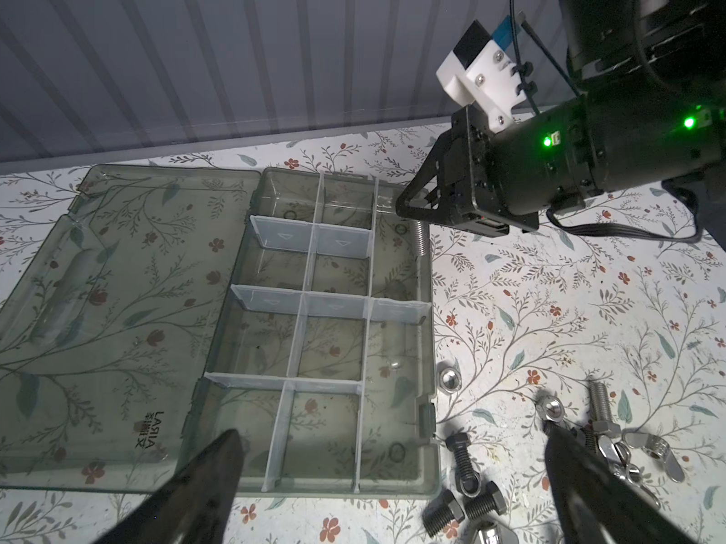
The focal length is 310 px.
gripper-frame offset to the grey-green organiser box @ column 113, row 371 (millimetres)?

left by 257 mm; down by 116 mm; forward by 156 mm

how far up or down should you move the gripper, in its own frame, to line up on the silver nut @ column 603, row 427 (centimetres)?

down by 18.2 cm

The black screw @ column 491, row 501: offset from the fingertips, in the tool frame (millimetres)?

right by 88 mm; down by 201 mm; forward by 93 mm

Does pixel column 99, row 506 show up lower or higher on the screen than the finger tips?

lower

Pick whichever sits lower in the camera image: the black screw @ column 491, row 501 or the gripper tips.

the black screw @ column 491, row 501

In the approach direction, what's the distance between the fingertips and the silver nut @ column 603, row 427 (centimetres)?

14.6 cm

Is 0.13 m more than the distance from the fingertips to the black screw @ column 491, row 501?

no

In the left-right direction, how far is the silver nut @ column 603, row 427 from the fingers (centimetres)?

right by 21.4 cm

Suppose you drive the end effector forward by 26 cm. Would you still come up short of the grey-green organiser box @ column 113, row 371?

no

